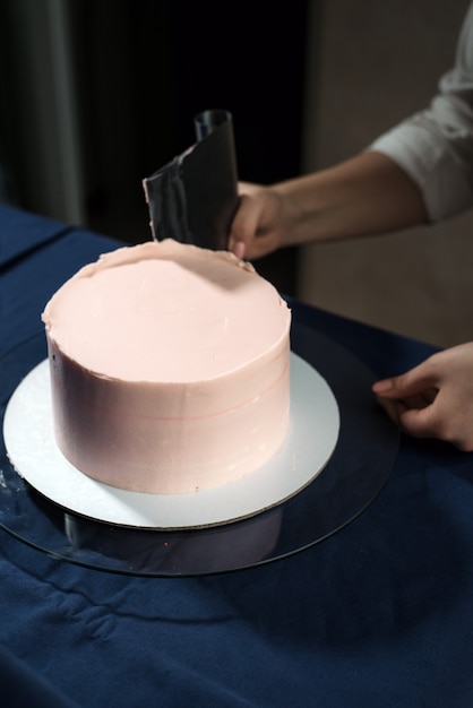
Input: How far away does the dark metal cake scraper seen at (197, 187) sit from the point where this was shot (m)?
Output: 0.97
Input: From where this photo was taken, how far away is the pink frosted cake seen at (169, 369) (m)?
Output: 0.84
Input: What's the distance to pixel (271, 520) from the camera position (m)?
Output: 0.84
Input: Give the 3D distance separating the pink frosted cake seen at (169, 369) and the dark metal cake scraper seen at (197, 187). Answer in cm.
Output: 19
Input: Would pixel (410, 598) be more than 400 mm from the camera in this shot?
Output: Yes.
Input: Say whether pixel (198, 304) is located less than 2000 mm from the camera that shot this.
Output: Yes.
